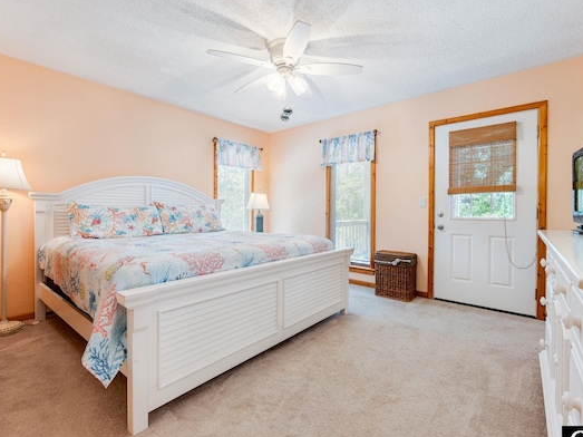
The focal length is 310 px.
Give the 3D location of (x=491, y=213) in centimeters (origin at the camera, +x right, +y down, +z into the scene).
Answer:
(214, -5, 324)

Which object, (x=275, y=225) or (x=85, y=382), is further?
(x=275, y=225)

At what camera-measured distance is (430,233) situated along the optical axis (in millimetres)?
3633

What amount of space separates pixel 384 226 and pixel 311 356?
7.55 feet

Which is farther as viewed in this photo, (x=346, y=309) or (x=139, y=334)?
(x=346, y=309)

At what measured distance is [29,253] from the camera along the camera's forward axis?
3.01 metres

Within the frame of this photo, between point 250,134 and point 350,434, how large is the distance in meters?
4.46

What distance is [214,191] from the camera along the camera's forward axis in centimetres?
455

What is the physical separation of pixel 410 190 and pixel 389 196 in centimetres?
29

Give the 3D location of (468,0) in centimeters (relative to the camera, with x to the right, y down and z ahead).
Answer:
(117, -144, 198)

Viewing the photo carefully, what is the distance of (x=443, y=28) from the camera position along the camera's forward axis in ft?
7.51

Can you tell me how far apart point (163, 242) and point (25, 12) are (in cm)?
190

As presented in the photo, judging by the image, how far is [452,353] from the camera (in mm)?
2256

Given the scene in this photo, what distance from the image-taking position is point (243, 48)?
261 centimetres

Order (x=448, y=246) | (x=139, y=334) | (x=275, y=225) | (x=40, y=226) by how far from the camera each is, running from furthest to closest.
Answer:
(x=275, y=225), (x=448, y=246), (x=40, y=226), (x=139, y=334)

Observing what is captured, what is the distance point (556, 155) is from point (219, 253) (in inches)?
126

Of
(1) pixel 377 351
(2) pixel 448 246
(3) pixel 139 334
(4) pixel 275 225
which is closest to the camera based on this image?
(3) pixel 139 334

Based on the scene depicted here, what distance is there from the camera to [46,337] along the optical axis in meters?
2.55

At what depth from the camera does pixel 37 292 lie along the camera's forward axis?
2.92m

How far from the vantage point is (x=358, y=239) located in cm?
459

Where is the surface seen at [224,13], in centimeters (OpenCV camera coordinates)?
(-47, -145, 214)

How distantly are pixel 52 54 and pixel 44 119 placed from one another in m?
0.65

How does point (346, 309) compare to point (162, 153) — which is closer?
point (346, 309)
